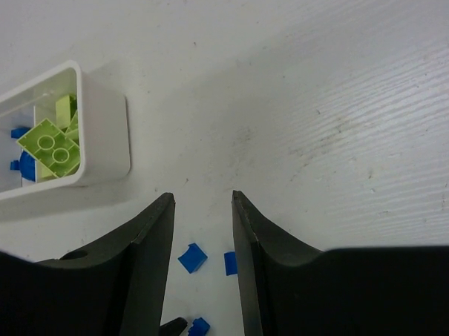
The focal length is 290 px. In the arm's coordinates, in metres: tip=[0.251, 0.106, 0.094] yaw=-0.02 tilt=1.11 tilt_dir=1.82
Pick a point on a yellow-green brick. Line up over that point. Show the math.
Yellow-green brick: at (52, 149)
Where the gripper would land: (255, 201)
Error right in the image ≈ -0.159 m
Error up in the image ≈ 0.046 m
Image right, in the arm's axes = (cos(yaw), sin(yaw)) = (cos(-0.02), sin(-0.02)) = (1.000, -0.020)
Image up, in the arm's axes = (-sin(yaw), cos(yaw)) = (0.020, 1.000)
Move = error right · image right + error up · image up = -0.159 · (1.000, -0.020) + 0.046 · (0.020, 1.000) = (-0.158, 0.049) m
Goal = tip + move = (0.251, 0.106) + (-0.158, 0.049) = (0.093, 0.155) m
Distance to move = √((-0.158)² + 0.049²) = 0.165 m
Lined up to begin with (within 0.02 m)? 0.165 ≥ 0.02, so no
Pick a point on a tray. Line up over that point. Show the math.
Tray: at (104, 132)
Where the gripper would land: (255, 201)
Error right in the image ≈ -0.111 m
Error up in the image ≈ 0.057 m
Image right, in the arm's axes = (cos(yaw), sin(yaw)) = (cos(-0.02), sin(-0.02)) = (1.000, -0.020)
Image up, in the arm's axes = (-sin(yaw), cos(yaw)) = (0.020, 1.000)
Move = error right · image right + error up · image up = -0.111 · (1.000, -0.020) + 0.057 · (0.020, 1.000) = (-0.110, 0.059) m
Goal = tip + move = (0.251, 0.106) + (-0.110, 0.059) = (0.141, 0.165) m
Distance to move = √((-0.110)² + 0.059²) = 0.125 m
Lined up to begin with (within 0.02 m)? 0.125 ≥ 0.02, so no
